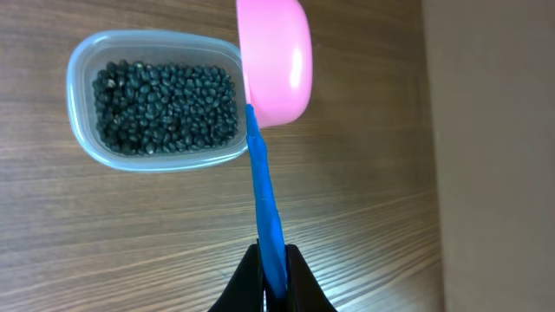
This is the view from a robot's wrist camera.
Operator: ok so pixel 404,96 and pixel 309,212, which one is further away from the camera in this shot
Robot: Pixel 404,96
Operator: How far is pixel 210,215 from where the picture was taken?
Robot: 33.3 centimeters
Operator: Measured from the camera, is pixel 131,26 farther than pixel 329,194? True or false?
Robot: False
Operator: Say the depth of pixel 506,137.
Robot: 45.5 centimeters
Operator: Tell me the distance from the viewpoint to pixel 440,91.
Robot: 53.1 centimeters
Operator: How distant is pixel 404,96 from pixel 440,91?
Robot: 9.0 centimeters
